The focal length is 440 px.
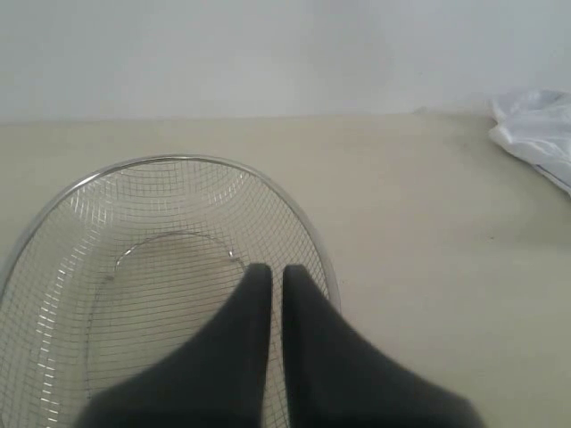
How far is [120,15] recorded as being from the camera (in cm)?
56.1

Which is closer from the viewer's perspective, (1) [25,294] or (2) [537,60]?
(1) [25,294]

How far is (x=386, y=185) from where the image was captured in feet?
1.741

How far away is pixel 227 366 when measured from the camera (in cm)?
7.3

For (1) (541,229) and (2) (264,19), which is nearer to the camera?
(1) (541,229)

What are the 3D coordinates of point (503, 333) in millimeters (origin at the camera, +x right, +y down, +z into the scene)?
(172, 110, 347)

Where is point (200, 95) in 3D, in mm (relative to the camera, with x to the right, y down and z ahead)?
(-123, -145, 650)

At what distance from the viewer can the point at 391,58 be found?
2.148ft

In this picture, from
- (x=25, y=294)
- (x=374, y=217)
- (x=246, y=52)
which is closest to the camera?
(x=25, y=294)

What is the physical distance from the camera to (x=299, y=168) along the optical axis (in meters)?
0.559

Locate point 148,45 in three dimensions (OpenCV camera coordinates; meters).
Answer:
(-0.180, -0.199, 0.590)

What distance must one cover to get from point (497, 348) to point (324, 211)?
210 millimetres

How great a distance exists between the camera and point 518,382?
0.312 meters

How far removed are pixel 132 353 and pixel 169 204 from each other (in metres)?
0.192

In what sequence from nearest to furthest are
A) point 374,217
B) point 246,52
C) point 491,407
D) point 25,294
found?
point 491,407
point 25,294
point 374,217
point 246,52

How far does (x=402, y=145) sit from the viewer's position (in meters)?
0.623

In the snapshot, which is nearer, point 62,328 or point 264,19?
point 62,328

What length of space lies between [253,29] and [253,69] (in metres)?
0.056

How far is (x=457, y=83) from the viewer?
0.699 meters

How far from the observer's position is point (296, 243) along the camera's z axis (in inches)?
17.07

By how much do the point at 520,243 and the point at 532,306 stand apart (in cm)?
8.9

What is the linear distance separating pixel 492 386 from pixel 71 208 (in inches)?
16.86
